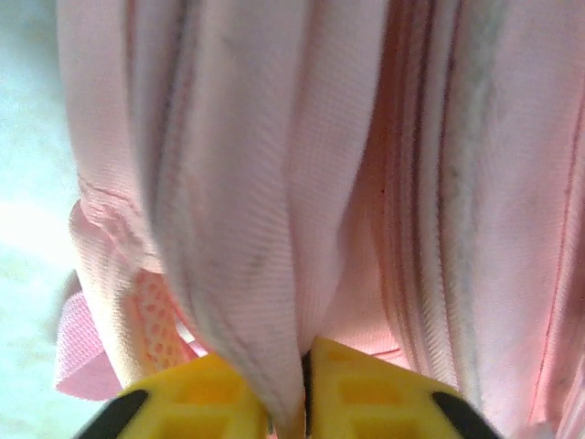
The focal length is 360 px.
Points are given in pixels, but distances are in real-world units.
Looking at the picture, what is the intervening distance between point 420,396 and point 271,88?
5.9cm

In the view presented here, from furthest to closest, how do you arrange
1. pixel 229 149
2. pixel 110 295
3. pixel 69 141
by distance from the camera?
pixel 69 141 > pixel 110 295 > pixel 229 149

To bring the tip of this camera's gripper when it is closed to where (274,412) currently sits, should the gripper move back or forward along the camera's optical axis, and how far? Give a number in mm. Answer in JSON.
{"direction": "back", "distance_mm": 27}

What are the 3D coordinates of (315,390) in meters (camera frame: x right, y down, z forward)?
(0.005, 0.030, 0.065)

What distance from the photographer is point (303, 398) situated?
0.238 feet

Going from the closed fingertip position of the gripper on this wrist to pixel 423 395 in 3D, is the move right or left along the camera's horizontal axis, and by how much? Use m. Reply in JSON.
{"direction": "right", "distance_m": 0.023}

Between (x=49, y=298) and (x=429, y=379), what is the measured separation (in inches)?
5.40

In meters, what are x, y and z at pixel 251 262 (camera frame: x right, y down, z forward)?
(-0.006, 0.007, 0.062)

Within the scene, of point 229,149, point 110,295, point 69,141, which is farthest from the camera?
point 69,141

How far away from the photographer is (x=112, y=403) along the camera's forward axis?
0.198ft

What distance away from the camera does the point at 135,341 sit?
0.091 meters

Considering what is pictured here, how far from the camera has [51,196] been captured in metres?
0.120

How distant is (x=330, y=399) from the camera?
62mm

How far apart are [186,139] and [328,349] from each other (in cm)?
5.4

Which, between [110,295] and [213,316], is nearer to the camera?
[213,316]

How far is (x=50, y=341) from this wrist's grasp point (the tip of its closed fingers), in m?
0.112

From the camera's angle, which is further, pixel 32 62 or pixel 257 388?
pixel 32 62

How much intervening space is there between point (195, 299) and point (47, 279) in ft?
0.338

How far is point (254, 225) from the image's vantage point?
62mm

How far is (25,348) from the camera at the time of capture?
143 millimetres

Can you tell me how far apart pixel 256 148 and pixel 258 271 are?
0.021m

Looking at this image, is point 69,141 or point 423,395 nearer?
point 423,395

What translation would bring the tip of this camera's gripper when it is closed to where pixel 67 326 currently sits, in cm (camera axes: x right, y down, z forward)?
(-8.7, 0.7, 4.6)

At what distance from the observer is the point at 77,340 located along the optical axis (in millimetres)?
137

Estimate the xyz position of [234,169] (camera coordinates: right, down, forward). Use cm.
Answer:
(-0.9, -0.9, 6.0)

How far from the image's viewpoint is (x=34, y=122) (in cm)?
10.8

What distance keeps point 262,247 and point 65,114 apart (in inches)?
3.49
